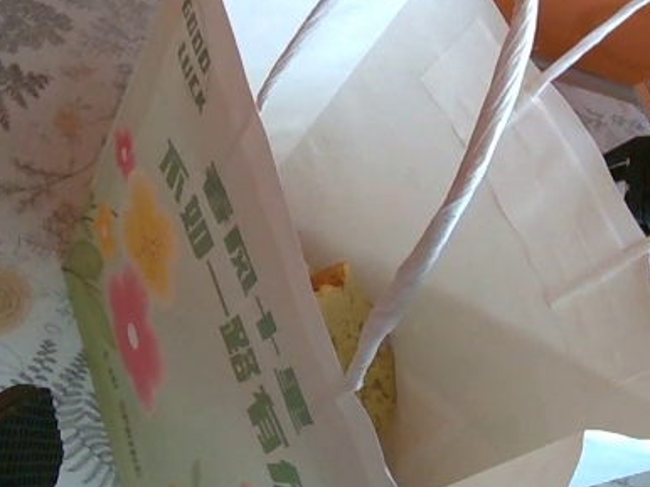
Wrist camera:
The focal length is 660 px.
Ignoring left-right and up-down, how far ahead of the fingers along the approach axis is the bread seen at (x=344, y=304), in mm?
about 183 millimetres
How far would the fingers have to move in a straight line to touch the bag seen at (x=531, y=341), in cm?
about 18.0 centimetres
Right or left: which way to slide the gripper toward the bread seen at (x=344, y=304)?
left
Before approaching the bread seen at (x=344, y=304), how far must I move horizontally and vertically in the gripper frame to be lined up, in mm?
10 millimetres to the left, 115 millimetres down
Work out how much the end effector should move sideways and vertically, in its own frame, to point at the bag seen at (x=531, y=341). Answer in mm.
66 millimetres to the right, 98 millimetres down
